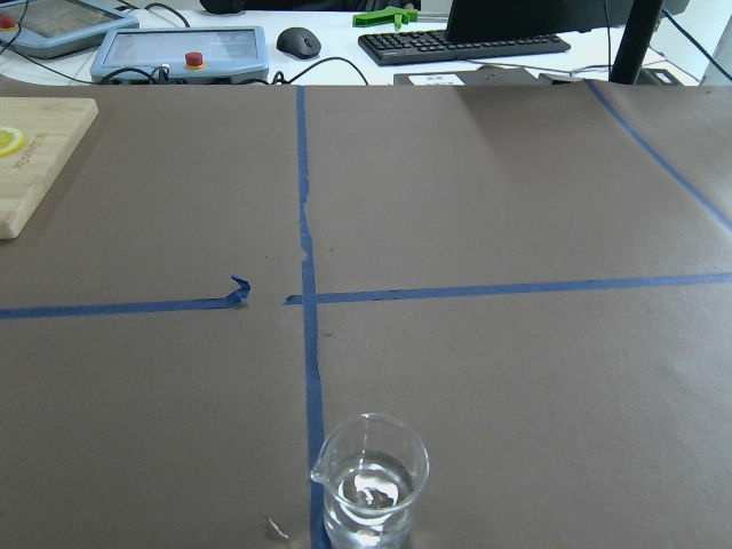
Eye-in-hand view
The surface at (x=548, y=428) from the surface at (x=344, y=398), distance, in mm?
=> 128 mm.
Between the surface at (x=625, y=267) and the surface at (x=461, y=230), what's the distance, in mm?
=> 141 mm.
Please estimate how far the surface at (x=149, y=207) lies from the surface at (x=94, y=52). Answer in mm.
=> 732 mm.
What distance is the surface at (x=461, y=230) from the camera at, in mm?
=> 478 mm.
